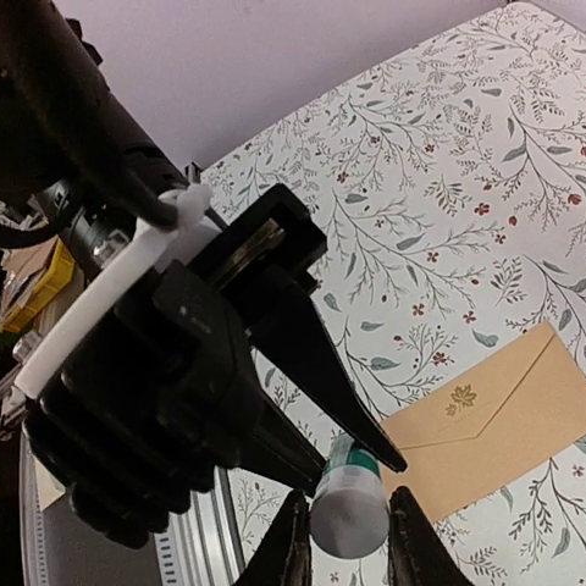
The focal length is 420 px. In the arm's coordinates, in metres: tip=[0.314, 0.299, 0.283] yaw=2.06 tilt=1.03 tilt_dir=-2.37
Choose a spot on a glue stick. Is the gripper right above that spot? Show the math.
Glue stick: pixel (349, 509)
Where the gripper would land: (347, 503)
Offset right in the image: about 0.001 m
Offset up in the image: about -0.002 m
Image right, in the arm's axes = (cos(yaw), sin(yaw)) = (cos(2.06), sin(2.06)) = (-0.470, 0.883)
Image up, in the arm's axes = (-sin(yaw), cos(yaw)) = (-0.883, -0.470)
Move = offset right * image right + offset up * image up = 0.001 * (-0.470, 0.883) + (-0.002) * (-0.883, -0.470) = (0.001, 0.002) m
Goal = tip + move = (0.314, 0.299) + (0.001, 0.002) = (0.315, 0.301) m
Distance to move = sqrt(0.001^2 + 0.002^2) = 0.002 m
Lined up (within 0.02 m)? 0.002 < 0.02, so yes
